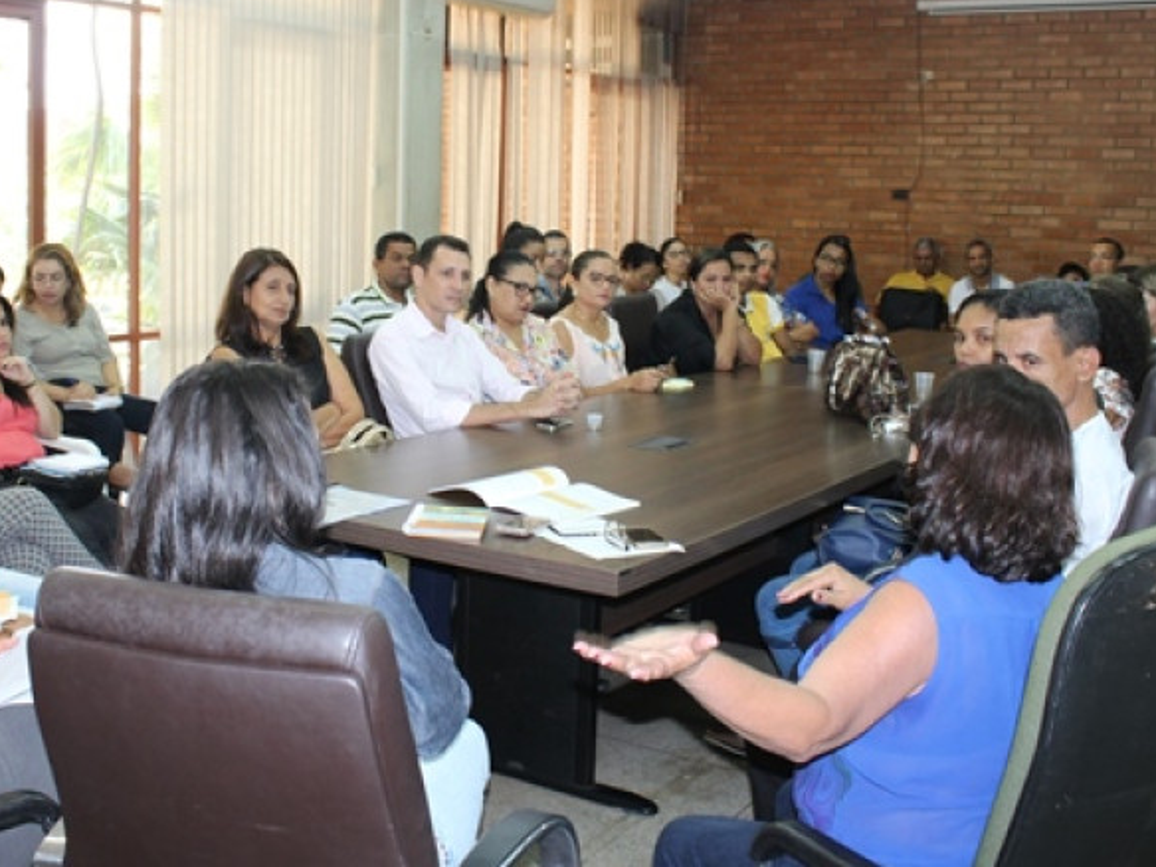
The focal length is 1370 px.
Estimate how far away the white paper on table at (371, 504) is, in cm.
315.8
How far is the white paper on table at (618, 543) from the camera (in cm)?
282.6
